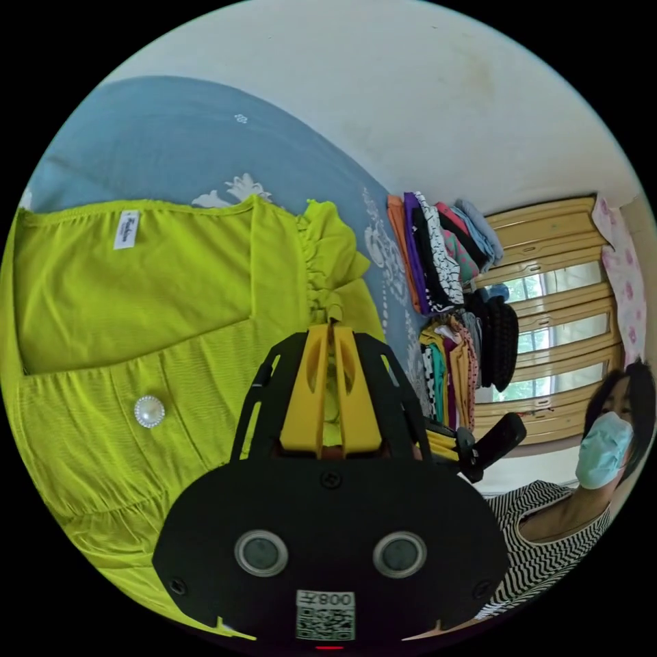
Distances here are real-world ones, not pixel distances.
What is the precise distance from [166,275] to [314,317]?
180mm

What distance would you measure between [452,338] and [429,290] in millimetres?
192

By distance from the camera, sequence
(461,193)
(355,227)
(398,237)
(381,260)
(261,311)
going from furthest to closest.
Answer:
(461,193) > (398,237) > (381,260) > (355,227) > (261,311)

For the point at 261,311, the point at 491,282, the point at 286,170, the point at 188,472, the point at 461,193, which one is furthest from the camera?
the point at 491,282

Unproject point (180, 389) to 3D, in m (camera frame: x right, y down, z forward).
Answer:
(-0.129, 0.046, 0.129)

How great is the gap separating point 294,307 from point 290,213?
0.510 feet

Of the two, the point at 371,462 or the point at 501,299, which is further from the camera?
the point at 501,299

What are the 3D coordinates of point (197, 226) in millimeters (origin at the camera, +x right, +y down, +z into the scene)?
(-139, -111, 150)

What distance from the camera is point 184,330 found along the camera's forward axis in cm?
14.1

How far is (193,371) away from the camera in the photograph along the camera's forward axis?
0.460 ft

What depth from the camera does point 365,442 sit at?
0.06m

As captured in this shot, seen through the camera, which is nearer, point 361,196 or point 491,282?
point 361,196

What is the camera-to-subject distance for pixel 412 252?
0.59 metres

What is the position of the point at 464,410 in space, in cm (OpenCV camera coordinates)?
(49.0, 28.1, 58.0)

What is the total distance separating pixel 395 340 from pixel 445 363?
0.28m

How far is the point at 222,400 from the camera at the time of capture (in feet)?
0.51

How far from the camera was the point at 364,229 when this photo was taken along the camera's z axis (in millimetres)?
447

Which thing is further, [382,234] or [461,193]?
[461,193]

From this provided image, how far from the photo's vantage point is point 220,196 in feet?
0.56

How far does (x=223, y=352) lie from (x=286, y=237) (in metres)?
0.17

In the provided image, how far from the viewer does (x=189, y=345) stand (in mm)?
141

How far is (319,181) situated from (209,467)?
495 mm

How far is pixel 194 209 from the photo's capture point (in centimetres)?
14.6
